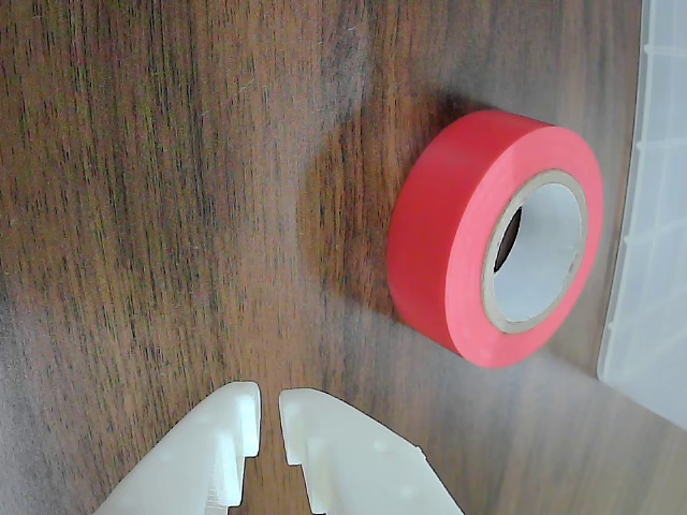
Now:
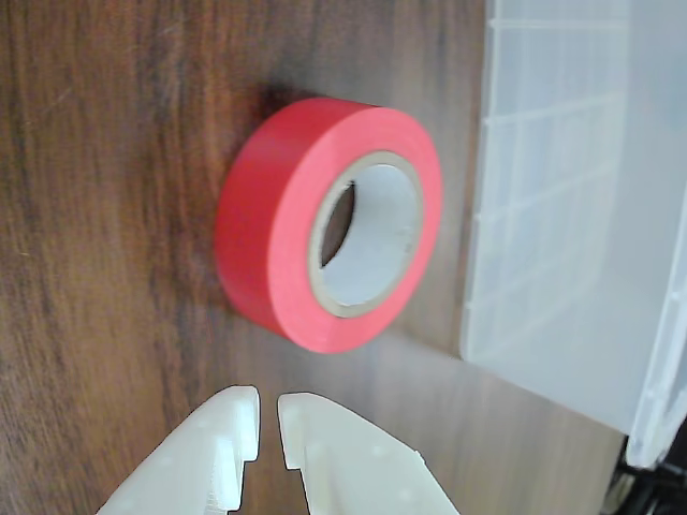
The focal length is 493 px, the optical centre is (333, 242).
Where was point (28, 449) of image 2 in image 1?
hidden
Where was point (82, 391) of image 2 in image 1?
hidden
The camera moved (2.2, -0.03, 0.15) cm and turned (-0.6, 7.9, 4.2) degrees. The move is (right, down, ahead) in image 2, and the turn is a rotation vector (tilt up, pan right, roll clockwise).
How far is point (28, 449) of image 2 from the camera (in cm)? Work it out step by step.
Match in image 1: hidden, so can't triangulate
Depth by eye ≈ 10.0 cm
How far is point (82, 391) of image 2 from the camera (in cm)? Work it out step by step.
Match in image 1: hidden, so can't triangulate
Depth by eye ≈ 10.8 cm
